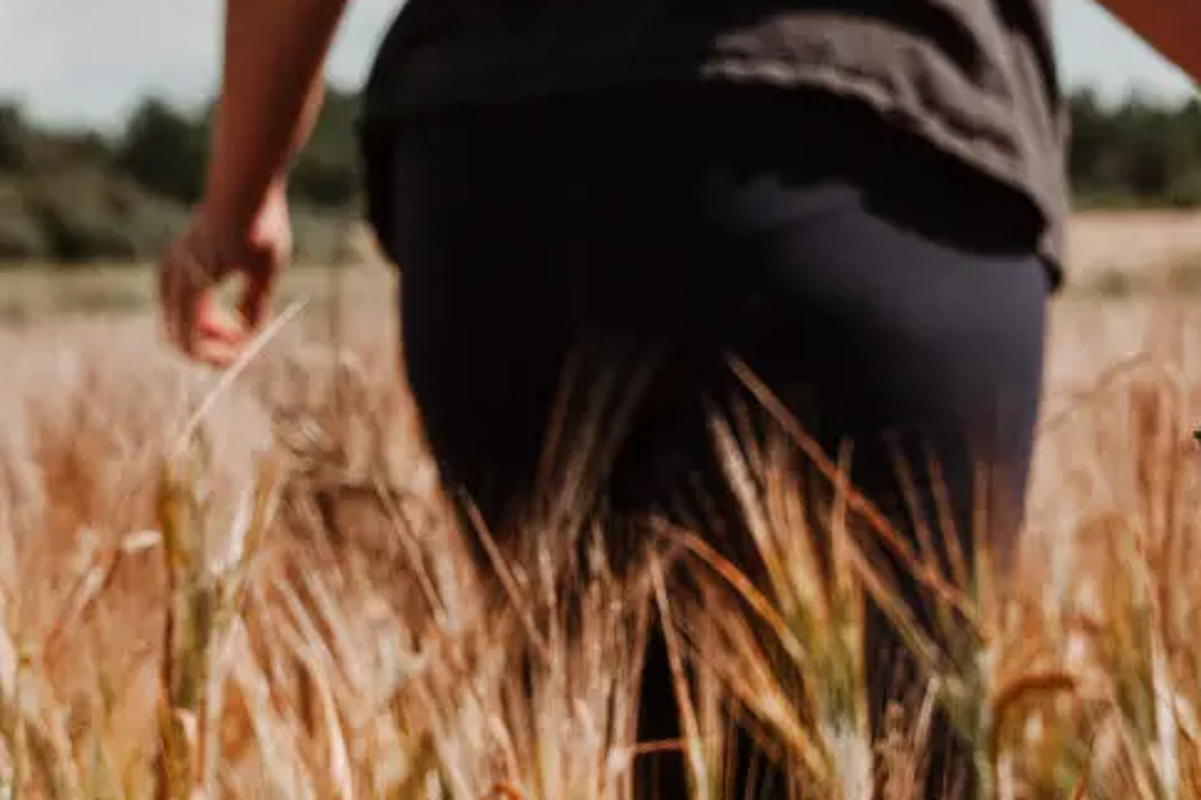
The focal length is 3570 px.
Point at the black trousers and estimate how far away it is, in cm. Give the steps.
Pixel: (714, 308)
Edge pixels: (380, 224), (1033, 429)
Size in pixels = sqrt((1033 - 380)^2 + (429 - 224)^2) = 684 px
True size: about 38.5 cm
Depth = focal length * true size / size in pixels = 3570 * 38.5 / 684 = 200.9 cm
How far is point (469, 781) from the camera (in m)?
1.817
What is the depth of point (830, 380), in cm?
198.1
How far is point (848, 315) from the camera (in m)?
1.965
